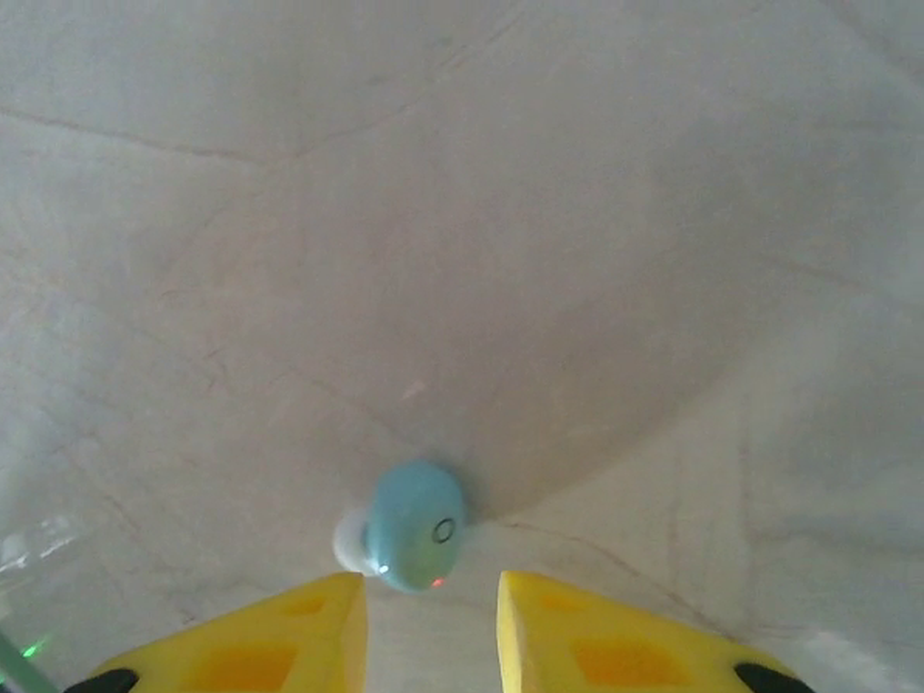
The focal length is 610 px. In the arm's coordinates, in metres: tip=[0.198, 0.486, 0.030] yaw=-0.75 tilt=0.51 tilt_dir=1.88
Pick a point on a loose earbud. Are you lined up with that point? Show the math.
Loose earbud: pixel (416, 524)
Going straight down, the gripper lands at: (454, 574)
Offset right in the image ≈ -0.006 m
Offset up in the image ≈ 0.009 m
Image right, in the arm's axes = (cos(yaw), sin(yaw)) = (cos(-0.75), sin(-0.75)) = (0.732, -0.682)
Image up, in the arm's axes = (-sin(yaw), cos(yaw)) = (0.682, 0.732)
Move = offset right × image right + offset up × image up = -0.006 × (0.732, -0.682) + 0.009 × (0.682, 0.732) = (0.002, 0.011) m
Target = tip + move = (0.198, 0.486) + (0.002, 0.011) = (0.200, 0.497) m
Distance to move = √(0.002² + 0.011²) = 0.011 m
Lined up (within 0.02 m)? 0.011 < 0.02, so yes
